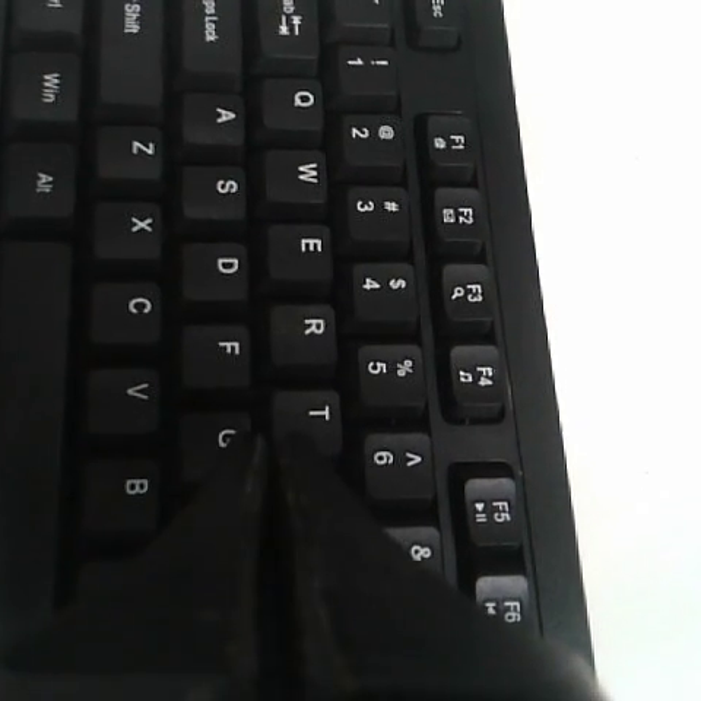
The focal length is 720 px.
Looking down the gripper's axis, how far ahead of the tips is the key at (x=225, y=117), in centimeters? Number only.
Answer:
7.3
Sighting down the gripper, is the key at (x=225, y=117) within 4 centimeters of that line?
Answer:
no
